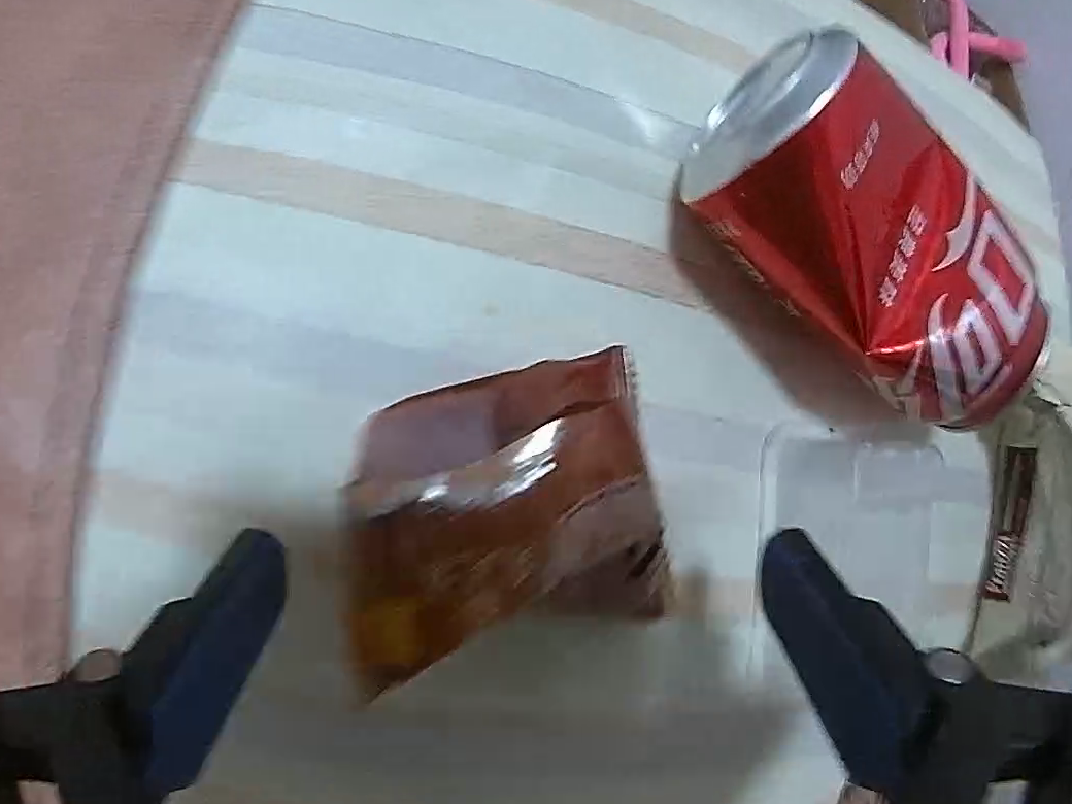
**What depth does the camera see the dented red cola can seen at <876, 233> at (centimeters)? No need to be exact.**
Along the camera's viewing axis, the dented red cola can seen at <876, 233> is 13 cm out.

**What depth does the camera see the striped tablecloth seen at <411, 152> at (centimeters)? No need to be exact.**
Along the camera's viewing axis, the striped tablecloth seen at <411, 152> is 15 cm out.

**What depth does the camera see the brown snack wrapper seen at <505, 502> at (centimeters)? No need to be exact.**
Along the camera's viewing axis, the brown snack wrapper seen at <505, 502> is 11 cm out.

